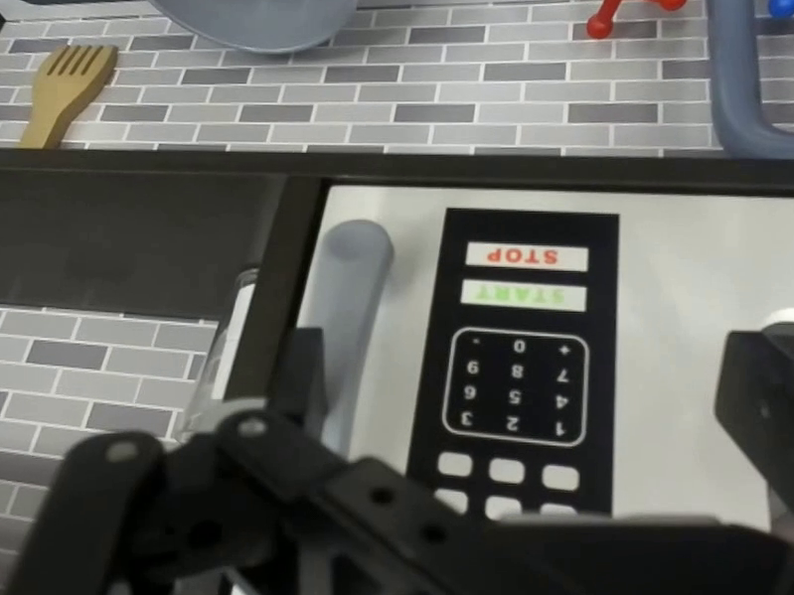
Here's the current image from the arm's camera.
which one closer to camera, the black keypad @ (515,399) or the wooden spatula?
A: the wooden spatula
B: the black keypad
B

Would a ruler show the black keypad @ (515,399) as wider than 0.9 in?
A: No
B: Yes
B

